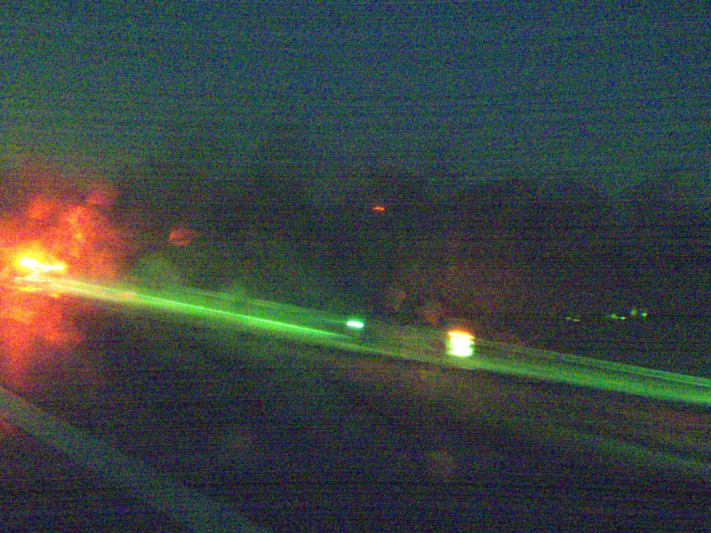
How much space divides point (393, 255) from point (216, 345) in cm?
2050

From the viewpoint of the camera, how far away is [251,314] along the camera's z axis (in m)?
24.2

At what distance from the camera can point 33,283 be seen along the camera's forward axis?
17407 mm

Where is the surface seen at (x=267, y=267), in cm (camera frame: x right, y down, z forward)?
(-599, 6, 2964)

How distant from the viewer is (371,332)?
617 inches

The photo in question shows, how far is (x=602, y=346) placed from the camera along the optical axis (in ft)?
73.4

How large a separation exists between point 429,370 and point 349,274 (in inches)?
922

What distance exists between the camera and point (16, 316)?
8.05m

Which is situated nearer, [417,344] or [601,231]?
[417,344]

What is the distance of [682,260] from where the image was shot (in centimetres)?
2281

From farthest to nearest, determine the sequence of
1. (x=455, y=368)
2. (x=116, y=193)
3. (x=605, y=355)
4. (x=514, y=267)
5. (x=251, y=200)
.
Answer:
(x=116, y=193)
(x=251, y=200)
(x=514, y=267)
(x=605, y=355)
(x=455, y=368)

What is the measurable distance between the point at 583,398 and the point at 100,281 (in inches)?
1192

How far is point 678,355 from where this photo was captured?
77.0 feet

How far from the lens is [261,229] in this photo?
3835cm

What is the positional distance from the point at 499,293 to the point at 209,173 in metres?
23.7

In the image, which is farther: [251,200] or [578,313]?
[251,200]

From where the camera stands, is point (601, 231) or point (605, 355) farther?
point (601, 231)

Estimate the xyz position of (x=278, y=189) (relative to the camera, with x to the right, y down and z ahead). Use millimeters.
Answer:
(-5989, -5764, 34228)

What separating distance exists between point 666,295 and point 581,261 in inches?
164

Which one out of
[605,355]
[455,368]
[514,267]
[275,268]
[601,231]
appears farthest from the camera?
[275,268]

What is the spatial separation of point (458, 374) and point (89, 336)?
20.8 feet

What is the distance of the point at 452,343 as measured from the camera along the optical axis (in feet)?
48.2

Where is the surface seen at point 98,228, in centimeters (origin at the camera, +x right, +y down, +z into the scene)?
(-2258, -326, 3821)
